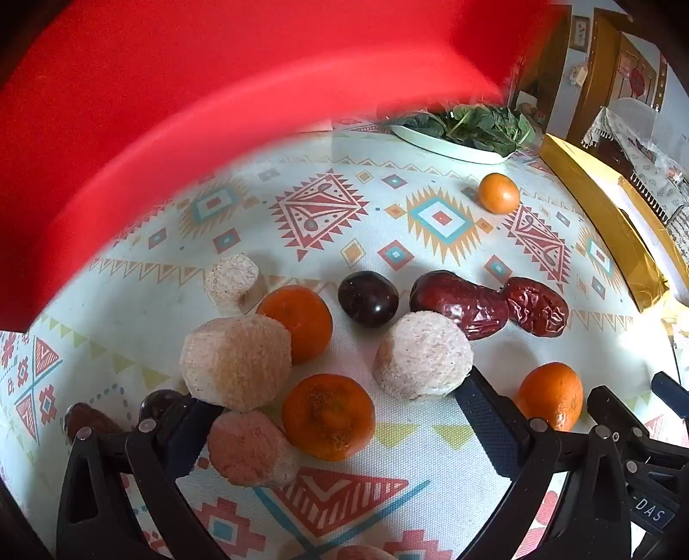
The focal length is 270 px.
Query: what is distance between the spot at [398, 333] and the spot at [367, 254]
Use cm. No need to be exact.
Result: 7 centimeters
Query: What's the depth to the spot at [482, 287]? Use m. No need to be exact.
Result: 0.11 meters
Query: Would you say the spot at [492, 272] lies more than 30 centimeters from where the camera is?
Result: no
